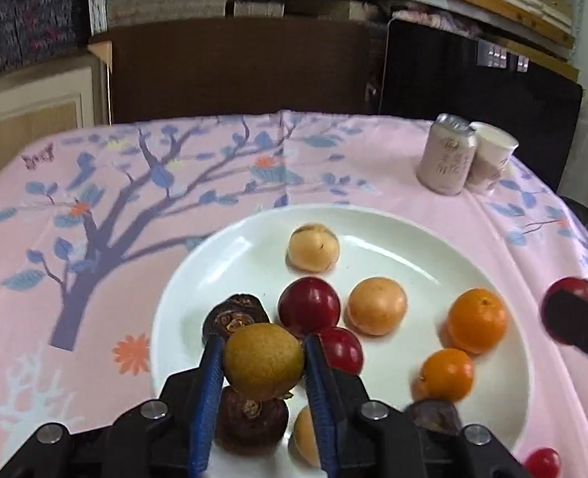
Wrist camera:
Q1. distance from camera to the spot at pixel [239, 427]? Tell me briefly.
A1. 15.5 centimetres, roughly.

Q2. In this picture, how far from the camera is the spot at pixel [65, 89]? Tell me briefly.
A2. Depth: 84.4 centimetres.

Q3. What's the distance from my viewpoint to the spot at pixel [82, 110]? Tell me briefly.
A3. About 88.6 centimetres.

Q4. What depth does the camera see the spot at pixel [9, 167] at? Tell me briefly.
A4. The spot at pixel [9, 167] sits about 39.6 centimetres away.

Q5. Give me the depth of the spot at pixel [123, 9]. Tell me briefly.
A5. Around 83.0 centimetres.

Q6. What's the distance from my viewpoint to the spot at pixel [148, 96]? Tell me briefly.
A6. 95.3 centimetres.

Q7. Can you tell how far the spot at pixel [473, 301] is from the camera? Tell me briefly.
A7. Estimated at 21.5 centimetres.

